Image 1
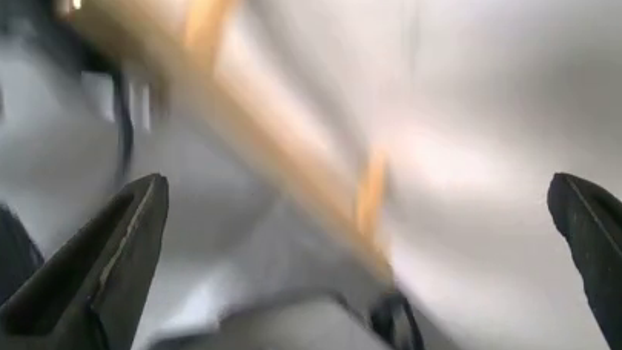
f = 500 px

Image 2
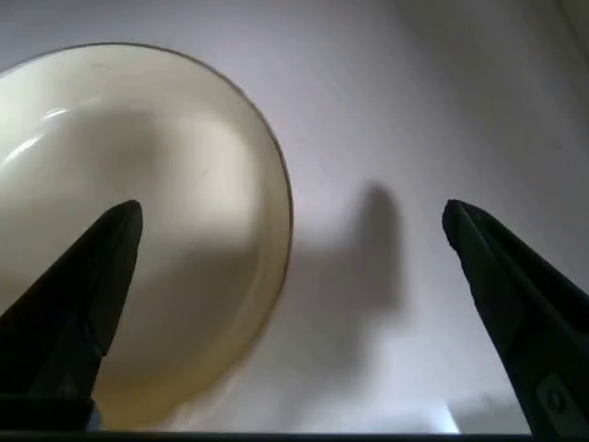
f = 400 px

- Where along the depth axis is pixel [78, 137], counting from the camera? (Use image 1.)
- 68.3 cm
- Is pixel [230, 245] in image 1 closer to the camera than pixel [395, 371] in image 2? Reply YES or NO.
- NO
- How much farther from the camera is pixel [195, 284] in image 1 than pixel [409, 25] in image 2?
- 76.6 cm
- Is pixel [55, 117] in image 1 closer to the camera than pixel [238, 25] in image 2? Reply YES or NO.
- NO
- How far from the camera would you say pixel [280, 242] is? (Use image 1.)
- 92.6 cm
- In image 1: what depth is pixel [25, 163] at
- 66.3 cm
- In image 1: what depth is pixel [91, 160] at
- 71.0 cm
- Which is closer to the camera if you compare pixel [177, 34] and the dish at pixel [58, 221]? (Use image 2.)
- the dish at pixel [58, 221]
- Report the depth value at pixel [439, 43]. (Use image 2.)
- 18.4 cm
